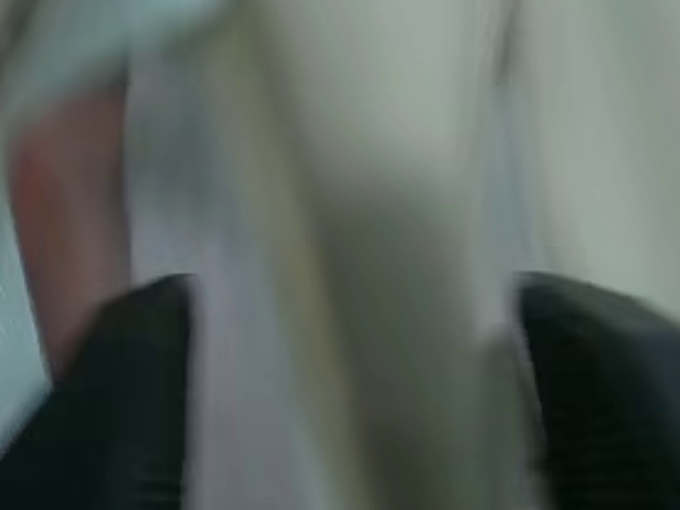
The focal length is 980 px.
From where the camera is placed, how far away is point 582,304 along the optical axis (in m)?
0.08

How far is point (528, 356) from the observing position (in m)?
0.09

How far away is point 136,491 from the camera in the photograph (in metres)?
0.07

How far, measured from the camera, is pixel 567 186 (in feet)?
0.40

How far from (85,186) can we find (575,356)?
7.2 cm

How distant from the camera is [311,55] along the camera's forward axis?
0.09m

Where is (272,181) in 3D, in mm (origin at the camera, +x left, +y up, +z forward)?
(6, 7, 91)

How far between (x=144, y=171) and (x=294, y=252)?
0.138 feet

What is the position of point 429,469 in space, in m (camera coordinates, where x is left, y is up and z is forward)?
(-0.008, -0.018, 0.085)

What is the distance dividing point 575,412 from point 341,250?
0.079ft

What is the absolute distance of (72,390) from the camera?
7.9 cm

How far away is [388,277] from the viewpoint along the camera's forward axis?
88mm

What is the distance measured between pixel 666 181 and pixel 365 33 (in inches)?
2.42

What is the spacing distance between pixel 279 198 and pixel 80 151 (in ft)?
0.16

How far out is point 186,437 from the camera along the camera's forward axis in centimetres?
7.3

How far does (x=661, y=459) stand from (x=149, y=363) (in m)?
0.04

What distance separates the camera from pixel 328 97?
0.293 feet

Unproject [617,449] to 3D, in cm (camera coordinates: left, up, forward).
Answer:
(-2.1, -1.5, 7.6)
